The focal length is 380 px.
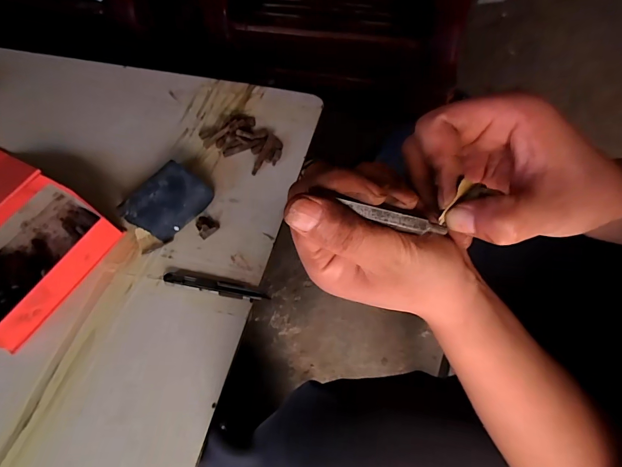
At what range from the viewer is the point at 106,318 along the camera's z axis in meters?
0.50

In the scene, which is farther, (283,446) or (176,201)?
(176,201)

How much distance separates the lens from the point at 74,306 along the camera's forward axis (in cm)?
51.0

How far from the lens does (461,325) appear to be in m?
0.21

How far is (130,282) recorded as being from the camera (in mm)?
517

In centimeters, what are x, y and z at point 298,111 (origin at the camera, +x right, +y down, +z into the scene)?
(-2.1, -20.9, 64.2)

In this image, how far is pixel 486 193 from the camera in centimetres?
18.7

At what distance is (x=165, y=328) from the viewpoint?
1.590 feet

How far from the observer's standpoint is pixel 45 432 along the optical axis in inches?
17.28

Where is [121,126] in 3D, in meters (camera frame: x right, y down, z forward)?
(-0.329, -0.185, 0.653)

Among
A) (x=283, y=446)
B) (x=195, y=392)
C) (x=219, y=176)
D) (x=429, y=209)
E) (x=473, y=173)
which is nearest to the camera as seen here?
(x=429, y=209)

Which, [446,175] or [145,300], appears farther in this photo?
[145,300]

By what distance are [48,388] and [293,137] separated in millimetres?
487

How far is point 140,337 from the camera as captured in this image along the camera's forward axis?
480mm

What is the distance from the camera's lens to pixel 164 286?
50.9 centimetres

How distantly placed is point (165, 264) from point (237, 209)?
0.422 feet

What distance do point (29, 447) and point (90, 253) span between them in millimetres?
236

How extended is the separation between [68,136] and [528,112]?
730 millimetres

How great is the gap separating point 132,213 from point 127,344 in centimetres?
17.8

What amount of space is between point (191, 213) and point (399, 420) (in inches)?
15.89

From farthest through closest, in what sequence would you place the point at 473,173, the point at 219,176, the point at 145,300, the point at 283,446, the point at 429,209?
the point at 219,176, the point at 145,300, the point at 283,446, the point at 473,173, the point at 429,209

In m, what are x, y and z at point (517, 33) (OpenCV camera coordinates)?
(0.711, -0.689, 1.294)

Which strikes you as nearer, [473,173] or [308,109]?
[473,173]
